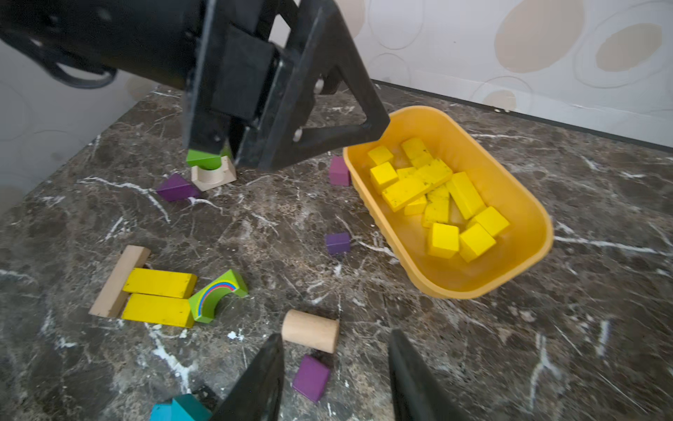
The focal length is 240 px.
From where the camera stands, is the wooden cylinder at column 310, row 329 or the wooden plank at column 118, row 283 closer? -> the wooden cylinder
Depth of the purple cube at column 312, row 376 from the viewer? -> 9.2 in
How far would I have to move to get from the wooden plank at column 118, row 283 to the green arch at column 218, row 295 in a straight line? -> 5.8 in
